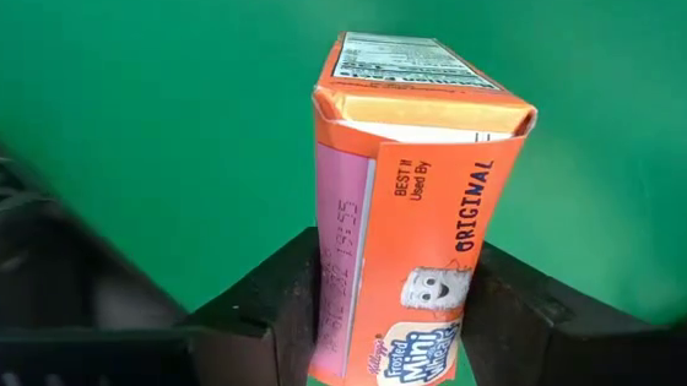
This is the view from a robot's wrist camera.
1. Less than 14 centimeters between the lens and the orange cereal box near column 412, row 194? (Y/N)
Y
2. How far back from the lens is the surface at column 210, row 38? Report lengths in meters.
about 0.277 meters
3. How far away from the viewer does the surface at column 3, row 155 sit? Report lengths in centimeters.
about 35.2 centimeters
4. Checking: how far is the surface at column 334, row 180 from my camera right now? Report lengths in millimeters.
about 73 millimeters
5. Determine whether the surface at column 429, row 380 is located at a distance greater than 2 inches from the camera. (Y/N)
Y
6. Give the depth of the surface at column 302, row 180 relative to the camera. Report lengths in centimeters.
about 29.6 centimeters
